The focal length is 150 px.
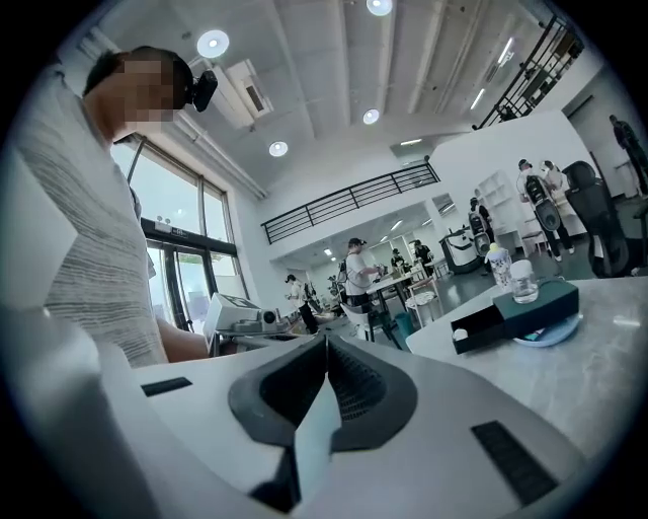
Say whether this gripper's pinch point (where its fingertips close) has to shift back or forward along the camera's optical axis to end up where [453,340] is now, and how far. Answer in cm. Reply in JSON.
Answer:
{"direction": "forward", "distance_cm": 24.6}

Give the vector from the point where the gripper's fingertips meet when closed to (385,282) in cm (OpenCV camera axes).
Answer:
(92.7, 29.4, 219.0)

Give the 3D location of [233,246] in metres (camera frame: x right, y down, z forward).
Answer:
(-2.299, -0.331, 3.422)

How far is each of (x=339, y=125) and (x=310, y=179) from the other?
2.251 m

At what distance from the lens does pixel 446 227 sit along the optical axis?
3.789m

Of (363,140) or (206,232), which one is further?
(363,140)

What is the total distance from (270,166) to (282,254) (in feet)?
10.820

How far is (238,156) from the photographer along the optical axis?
3.834 metres

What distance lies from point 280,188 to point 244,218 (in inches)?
66.06

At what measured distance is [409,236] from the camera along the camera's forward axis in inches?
191.36

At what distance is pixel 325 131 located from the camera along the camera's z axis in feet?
14.035

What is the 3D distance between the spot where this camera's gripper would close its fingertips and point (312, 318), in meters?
3.618

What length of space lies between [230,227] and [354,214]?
3.441 m

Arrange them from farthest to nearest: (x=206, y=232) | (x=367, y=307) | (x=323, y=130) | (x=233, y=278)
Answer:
(x=323, y=130) → (x=233, y=278) → (x=206, y=232) → (x=367, y=307)

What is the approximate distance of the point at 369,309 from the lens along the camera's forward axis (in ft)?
6.364

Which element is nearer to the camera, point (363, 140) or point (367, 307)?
point (367, 307)

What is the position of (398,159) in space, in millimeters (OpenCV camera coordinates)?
(2451, -3435, 4385)

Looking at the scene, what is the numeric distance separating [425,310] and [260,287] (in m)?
3.373

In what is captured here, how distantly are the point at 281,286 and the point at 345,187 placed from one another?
11.634 feet

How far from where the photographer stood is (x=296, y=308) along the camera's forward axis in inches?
141.98

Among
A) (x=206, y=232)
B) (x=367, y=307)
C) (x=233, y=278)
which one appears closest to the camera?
(x=367, y=307)

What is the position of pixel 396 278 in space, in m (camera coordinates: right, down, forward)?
(1.105, 0.286, 2.287)

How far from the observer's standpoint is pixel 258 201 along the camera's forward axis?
483.3cm

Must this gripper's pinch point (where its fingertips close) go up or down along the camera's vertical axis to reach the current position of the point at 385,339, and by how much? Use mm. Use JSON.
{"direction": "down", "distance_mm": 1065}

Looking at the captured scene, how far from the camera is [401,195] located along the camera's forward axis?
13.466ft

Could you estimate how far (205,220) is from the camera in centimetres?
273.0

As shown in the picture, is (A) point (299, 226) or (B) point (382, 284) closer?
(B) point (382, 284)
